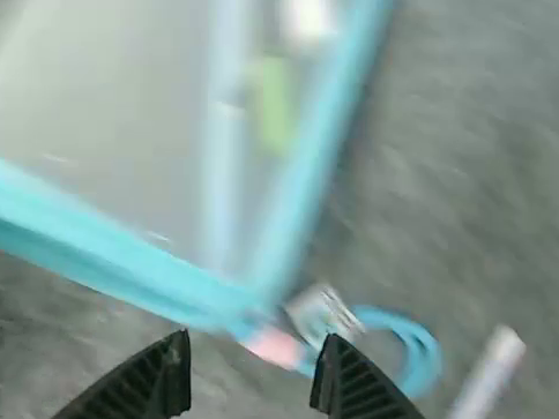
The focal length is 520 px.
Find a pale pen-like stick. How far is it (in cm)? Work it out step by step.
Position in the image: (482, 389)
Edge pixels: (463, 384), (496, 402)
Span in pixels = √((496 - 463)² + (402 - 384)²) = 38 px
Actual span ≈ 2.1 cm
Distance = focal length × actual span / span in pixels = 520 × 2.1 / 38 = 28.7 cm
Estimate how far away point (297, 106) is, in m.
0.23
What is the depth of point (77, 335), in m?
0.27
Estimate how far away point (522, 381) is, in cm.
28.4
